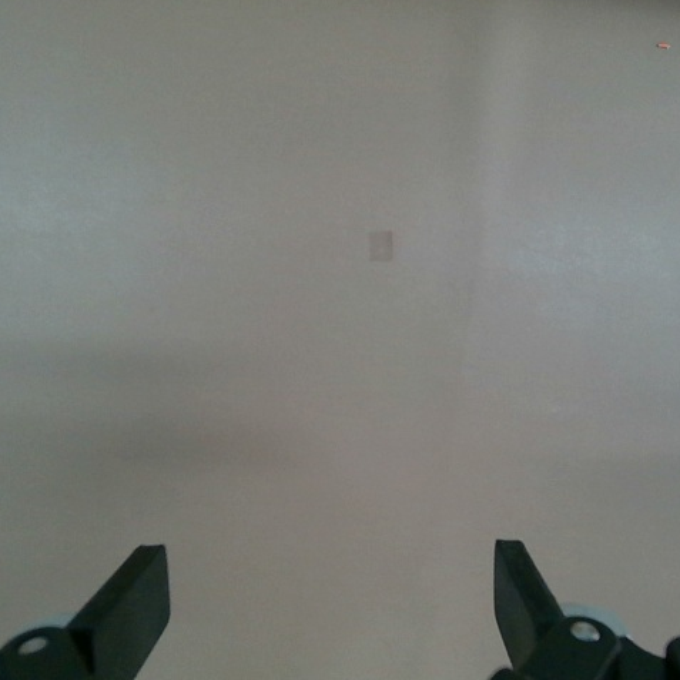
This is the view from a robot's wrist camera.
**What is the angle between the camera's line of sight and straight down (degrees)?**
6 degrees.

